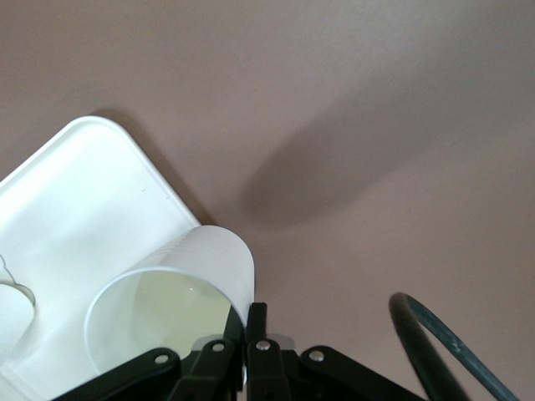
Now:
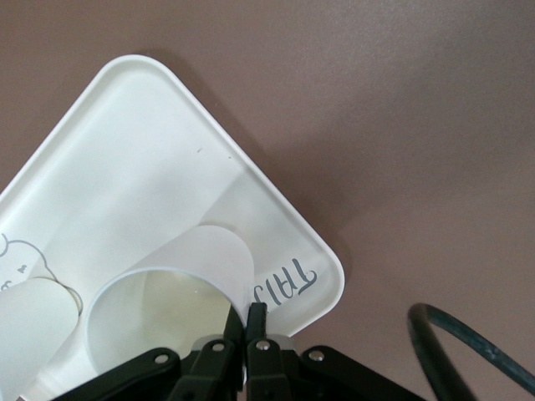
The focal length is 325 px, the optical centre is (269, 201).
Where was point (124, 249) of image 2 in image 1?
[79, 263]
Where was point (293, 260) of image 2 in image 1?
hidden
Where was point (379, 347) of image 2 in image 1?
hidden
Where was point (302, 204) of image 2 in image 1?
hidden
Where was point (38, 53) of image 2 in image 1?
[11, 104]
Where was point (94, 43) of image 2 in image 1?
[61, 102]
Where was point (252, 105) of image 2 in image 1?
[187, 161]
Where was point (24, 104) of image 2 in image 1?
out of view
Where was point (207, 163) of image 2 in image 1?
[150, 201]
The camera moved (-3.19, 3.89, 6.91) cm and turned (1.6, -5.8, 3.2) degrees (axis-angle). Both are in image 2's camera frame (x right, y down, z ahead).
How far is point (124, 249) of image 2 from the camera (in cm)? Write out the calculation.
Same point in image 1: (79, 263)
Lens distortion: small
With the camera's turn undone = (79, 263) rotated by (-1.6, 5.8, -3.2) degrees = (124, 278)
Disparity in y = 278 − 249 = 29 px
Pixels from centre = 278 − 201 = 77 px
Depth = (focal length × move down − pixels from centre × move ahead) ÷ disparity = (325 × 3.89 − 77 × 6.91) ÷ 29 = (1264.25 − 532.07) ÷ 29 = 732.18 ÷ 29 = 25.2 cm
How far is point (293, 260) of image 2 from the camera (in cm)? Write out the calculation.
Same point in image 1: hidden, so can't triangulate
Estimated depth ≈ 23.4 cm
